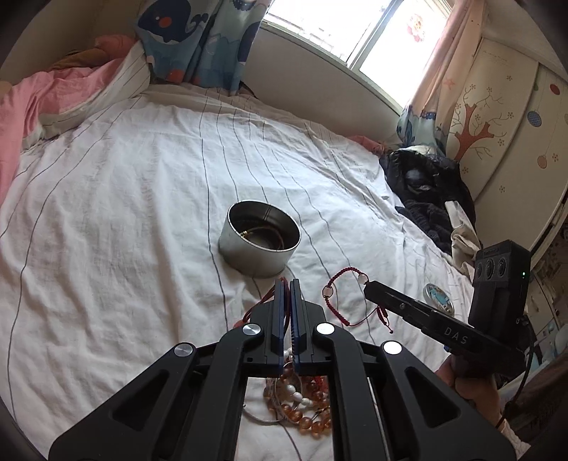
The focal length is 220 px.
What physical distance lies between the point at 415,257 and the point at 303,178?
0.366 metres

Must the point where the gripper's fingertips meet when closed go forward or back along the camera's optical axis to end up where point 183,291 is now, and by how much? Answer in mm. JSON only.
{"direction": "forward", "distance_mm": 51}

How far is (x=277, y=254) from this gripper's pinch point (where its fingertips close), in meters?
0.116

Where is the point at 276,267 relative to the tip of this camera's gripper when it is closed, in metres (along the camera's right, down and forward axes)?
(-0.007, 0.010, 0.133)

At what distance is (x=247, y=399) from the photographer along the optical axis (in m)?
0.143

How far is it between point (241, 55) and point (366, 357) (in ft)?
3.249

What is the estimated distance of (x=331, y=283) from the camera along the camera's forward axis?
0.285 m

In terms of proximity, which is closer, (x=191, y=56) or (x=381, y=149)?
(x=191, y=56)

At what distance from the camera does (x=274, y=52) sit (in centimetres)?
78.4

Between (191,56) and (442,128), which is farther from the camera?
(442,128)

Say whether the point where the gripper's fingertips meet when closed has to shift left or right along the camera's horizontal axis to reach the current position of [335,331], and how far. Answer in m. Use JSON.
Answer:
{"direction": "right", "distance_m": 0.021}

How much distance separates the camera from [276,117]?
0.833 meters

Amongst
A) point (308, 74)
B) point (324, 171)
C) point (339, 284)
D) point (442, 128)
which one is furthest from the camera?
point (442, 128)

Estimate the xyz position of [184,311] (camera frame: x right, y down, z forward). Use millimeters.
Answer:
(-86, 70, 169)

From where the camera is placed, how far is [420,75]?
0.978 metres

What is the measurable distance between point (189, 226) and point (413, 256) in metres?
0.527

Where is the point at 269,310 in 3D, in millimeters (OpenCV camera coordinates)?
(-6, 36, 94)

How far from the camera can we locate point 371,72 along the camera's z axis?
41.15 inches

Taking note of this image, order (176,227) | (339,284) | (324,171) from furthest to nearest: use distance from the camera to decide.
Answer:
(324,171) → (339,284) → (176,227)

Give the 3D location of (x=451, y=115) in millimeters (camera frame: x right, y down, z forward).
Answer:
(1117, -764, 968)

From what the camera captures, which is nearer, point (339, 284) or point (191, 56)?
point (339, 284)

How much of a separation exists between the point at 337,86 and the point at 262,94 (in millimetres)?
419

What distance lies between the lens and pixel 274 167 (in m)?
0.538

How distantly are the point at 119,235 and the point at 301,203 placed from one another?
1.083 ft

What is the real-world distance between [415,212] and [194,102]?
0.885 metres

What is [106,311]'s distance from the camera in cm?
13.1

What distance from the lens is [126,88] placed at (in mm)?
414
